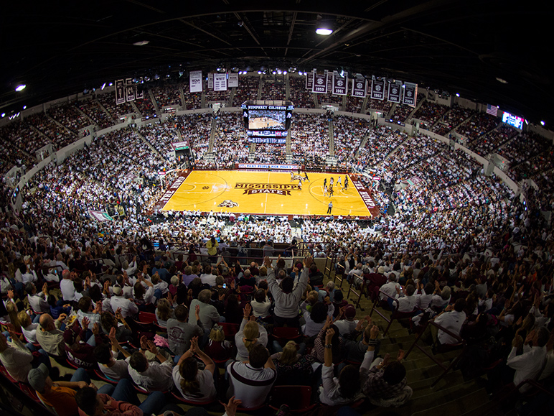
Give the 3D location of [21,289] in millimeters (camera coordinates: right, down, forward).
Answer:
(-7554, 2401, 10164)

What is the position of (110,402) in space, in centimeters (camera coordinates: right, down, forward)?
(-208, 243, 431)

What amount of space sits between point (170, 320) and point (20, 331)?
350cm

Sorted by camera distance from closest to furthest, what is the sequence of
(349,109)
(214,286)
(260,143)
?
(214,286) → (260,143) → (349,109)

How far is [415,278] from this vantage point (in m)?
12.0

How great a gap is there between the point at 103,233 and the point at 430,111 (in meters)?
44.0

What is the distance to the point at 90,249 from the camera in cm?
1628

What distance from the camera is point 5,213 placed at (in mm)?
24346

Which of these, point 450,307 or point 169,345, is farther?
point 450,307

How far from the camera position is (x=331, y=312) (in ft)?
25.0

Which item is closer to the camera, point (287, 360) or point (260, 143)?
point (287, 360)

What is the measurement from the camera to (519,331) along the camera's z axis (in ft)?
22.9

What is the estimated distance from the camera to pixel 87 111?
46174 millimetres

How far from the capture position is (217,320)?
6.76 meters

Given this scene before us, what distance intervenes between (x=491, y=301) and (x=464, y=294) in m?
0.64

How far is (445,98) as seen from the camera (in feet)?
156

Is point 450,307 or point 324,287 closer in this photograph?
point 450,307

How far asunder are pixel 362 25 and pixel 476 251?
13.6 m

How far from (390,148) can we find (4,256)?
44.7 metres

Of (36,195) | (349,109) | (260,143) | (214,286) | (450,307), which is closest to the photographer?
(450,307)

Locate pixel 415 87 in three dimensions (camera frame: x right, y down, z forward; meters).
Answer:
(11.52, -10.01, 28.84)

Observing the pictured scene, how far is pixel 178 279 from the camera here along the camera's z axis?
9566 millimetres

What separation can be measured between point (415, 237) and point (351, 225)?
7.78 meters
